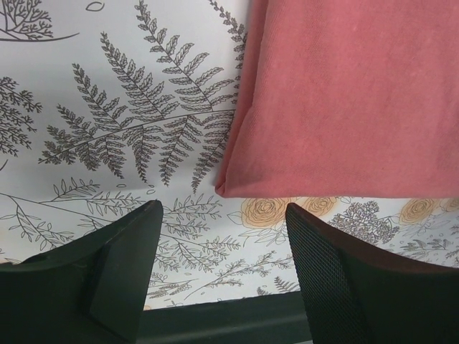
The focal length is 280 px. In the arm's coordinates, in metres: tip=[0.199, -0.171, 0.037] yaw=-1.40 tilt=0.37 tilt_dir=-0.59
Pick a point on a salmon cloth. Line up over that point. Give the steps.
Salmon cloth: pixel (348, 109)
Where the gripper would land: (210, 180)
Offset right in the picture ≈ 0.075 m
Offset up in the picture ≈ 0.042 m
Picture right, in the arm's axes = (cos(yaw), sin(yaw)) = (cos(-1.40), sin(-1.40)) = (0.170, -0.985)
Picture up, in the arm's axes = (-sin(yaw), cos(yaw)) = (0.985, 0.170)
Move = offset right · picture right + offset up · picture up = 0.075 · (0.170, -0.985) + 0.042 · (0.985, 0.170) = (0.054, -0.067) m
Target = tip + move = (0.199, -0.171) + (0.054, -0.067) = (0.253, -0.238) m
Distance to move = √(0.054² + (-0.067)²) = 0.086 m
Lined up before moving (within 0.02 m)? 0.086 ≥ 0.02, so no
